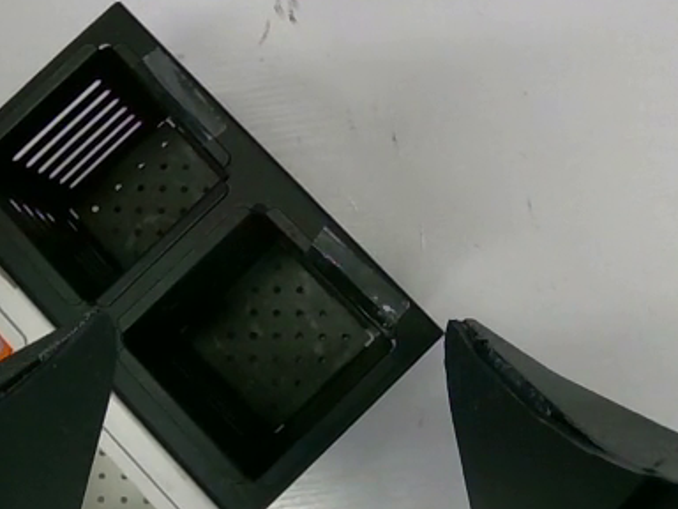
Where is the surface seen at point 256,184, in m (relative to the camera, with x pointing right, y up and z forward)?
(-0.032, 0.027, 0.270)

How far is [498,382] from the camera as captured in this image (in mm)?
112

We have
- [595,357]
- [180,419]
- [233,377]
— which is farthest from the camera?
[595,357]

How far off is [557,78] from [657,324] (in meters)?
0.151

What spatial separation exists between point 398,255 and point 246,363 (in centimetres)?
10.5

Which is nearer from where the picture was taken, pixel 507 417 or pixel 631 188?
pixel 507 417

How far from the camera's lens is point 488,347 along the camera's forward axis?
0.406ft

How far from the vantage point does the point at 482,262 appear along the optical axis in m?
0.397

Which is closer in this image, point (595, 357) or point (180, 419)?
point (180, 419)

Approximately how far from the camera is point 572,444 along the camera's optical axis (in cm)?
8.3

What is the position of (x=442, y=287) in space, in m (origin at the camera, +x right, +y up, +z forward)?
(0.058, -0.018, 0.396)

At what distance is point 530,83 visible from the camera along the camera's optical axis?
40.6 cm

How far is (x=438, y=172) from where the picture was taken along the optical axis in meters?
0.402

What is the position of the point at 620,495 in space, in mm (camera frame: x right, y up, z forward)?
(28, -24, 69)

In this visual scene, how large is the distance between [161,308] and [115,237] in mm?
111

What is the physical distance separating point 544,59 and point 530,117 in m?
0.036

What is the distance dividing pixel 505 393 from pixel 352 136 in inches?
12.19

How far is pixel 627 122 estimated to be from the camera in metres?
0.405

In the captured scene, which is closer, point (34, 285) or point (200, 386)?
point (34, 285)

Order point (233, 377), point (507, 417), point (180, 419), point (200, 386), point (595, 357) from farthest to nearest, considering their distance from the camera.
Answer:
1. point (595, 357)
2. point (233, 377)
3. point (200, 386)
4. point (180, 419)
5. point (507, 417)

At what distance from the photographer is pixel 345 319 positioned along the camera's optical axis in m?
0.370

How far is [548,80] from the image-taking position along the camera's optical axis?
0.407 meters

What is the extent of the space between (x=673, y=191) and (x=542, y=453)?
1.166ft
